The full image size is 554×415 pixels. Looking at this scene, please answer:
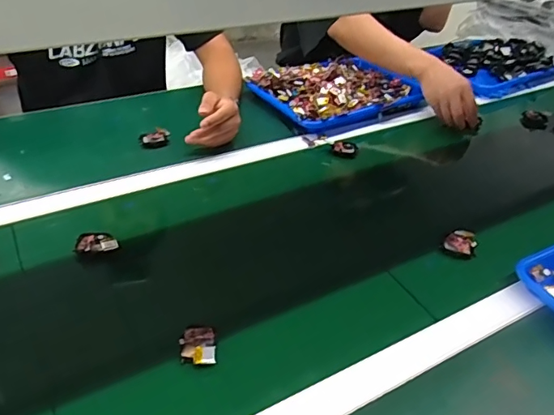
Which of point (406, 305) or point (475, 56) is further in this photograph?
point (475, 56)

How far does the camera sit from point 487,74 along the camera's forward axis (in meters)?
1.16

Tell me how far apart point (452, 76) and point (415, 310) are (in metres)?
0.52

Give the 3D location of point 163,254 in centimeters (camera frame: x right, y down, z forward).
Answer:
(-33.6, 14.0, 142.1)

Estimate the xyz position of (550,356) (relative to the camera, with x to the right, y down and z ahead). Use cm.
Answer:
(31.3, 17.0, 55.1)

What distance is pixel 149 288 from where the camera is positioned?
1.40 m

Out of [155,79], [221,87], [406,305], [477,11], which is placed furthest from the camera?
[477,11]

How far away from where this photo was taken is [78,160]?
2.674ft

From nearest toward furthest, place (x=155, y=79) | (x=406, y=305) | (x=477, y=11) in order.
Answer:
1. (x=406, y=305)
2. (x=155, y=79)
3. (x=477, y=11)

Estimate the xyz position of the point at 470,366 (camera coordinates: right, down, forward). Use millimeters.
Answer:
(201, 166, 501)

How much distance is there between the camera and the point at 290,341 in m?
0.55

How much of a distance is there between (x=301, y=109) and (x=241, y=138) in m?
0.13

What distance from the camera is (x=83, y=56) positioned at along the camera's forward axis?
3.317 feet

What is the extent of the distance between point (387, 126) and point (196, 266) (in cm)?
76.5

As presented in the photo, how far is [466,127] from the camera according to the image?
0.94 m

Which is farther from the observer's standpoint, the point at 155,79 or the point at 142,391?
the point at 155,79

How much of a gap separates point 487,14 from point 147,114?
98.4 cm

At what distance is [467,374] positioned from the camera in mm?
494

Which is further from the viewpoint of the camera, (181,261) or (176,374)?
(181,261)

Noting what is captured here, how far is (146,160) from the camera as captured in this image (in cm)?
82.4

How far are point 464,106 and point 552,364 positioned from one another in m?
0.52

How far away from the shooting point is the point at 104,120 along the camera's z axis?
932mm

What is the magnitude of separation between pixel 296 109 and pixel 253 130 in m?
0.10
